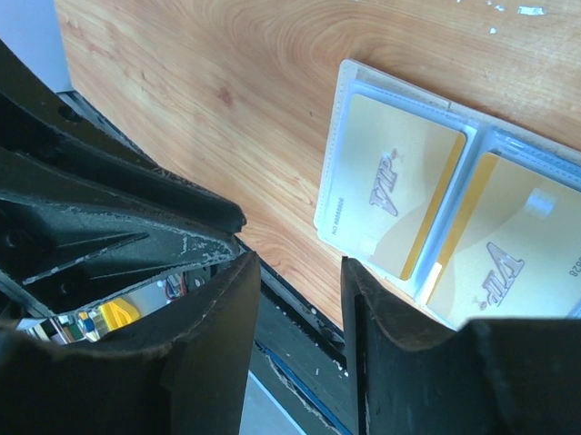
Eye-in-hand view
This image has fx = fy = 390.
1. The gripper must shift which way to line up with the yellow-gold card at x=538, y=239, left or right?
Right.
